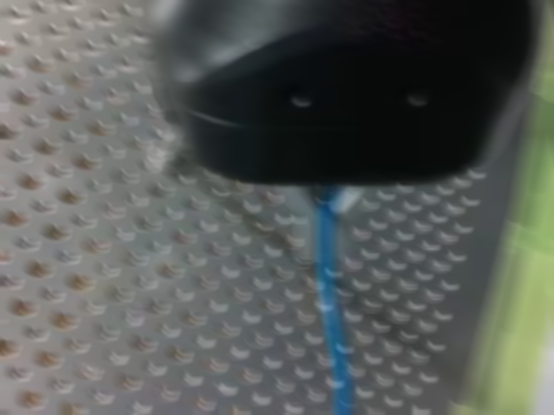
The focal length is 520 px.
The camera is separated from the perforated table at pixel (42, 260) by 26.5cm.
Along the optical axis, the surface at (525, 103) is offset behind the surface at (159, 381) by 10.8cm.
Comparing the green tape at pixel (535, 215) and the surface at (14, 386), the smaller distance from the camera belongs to the surface at (14, 386).
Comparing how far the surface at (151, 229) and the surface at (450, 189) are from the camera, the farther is the surface at (450, 189).
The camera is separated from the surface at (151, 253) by 28.2cm.
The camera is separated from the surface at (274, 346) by 29.5cm.
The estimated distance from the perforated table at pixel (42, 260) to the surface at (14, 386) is 6.1cm.
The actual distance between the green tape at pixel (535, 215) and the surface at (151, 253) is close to 26.4cm.
